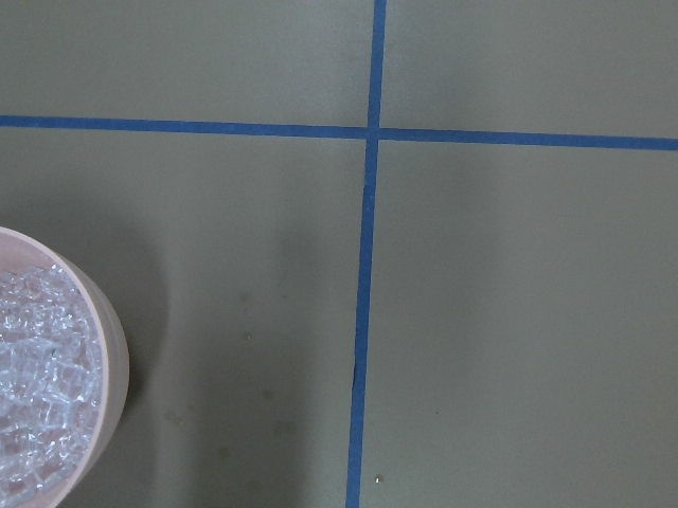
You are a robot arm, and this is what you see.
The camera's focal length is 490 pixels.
- What's the straight distance from the spot at pixel [42, 376] over to the spot at pixel [662, 336] in mm?
- About 459 mm.
- What's the straight distance from the spot at pixel [496, 315] over to the spot at pixel [283, 483] in mm?
- About 208 mm.
- How far do you reckon the spot at pixel [519, 341] is from the spot at pixel [637, 446] in mm?
- About 113 mm.
- Depth reading at the spot at pixel [496, 315] in mm?
- About 383 mm.
